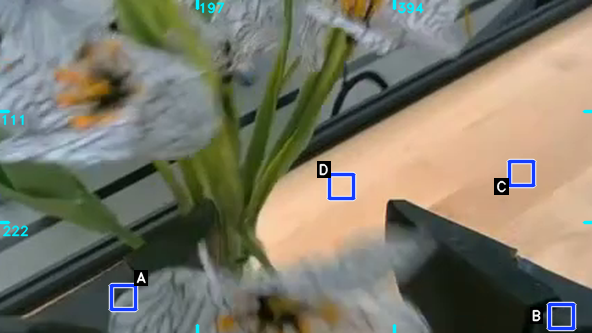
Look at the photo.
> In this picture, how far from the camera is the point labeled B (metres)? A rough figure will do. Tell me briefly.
0.06 m.
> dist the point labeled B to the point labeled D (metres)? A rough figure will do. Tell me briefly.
0.36 m
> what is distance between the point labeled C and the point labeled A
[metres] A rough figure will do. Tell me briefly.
My estimate is 0.40 m.
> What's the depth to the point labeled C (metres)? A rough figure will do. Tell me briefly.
It's 0.40 m away.
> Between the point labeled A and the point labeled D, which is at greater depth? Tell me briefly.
The point labeled D sits farther back.
